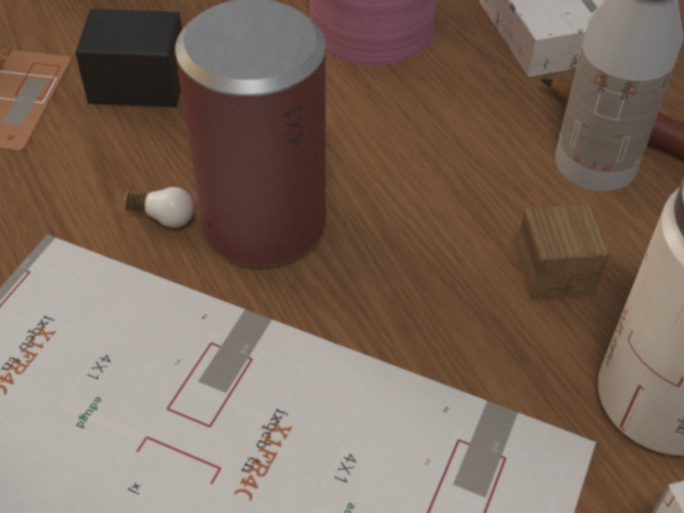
lens-to-spot at pixel [67, 450] distance (m) = 0.424
depth order the card at pixel [3, 100] vs the spot at pixel [435, 406] - farther = card at pixel [3, 100]
estimated depth of the can at pixel [257, 128] (m) = 0.416
the spot at pixel [206, 78] vs the spot at pixel [402, 96] nearer camera = spot at pixel [206, 78]
the block at pixel [129, 57] camera range (m) = 0.544
the spot at pixel [552, 152] distance from lens (m) = 0.552
the spot at pixel [25, 74] observed depth (m) = 0.589
range to the spot at pixel [609, 184] (m) = 0.528
